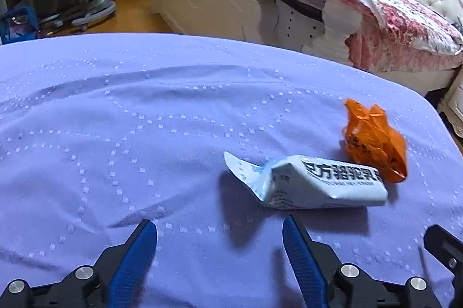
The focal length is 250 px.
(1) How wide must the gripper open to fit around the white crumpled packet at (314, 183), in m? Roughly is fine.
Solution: around 0.03 m
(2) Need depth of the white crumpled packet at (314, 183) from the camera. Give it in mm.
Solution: around 123 mm
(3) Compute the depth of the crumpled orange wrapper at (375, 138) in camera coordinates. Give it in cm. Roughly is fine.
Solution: around 14 cm
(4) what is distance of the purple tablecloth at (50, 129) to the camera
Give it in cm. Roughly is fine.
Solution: around 16 cm
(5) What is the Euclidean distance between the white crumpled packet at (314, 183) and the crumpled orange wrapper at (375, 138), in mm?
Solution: around 58 mm
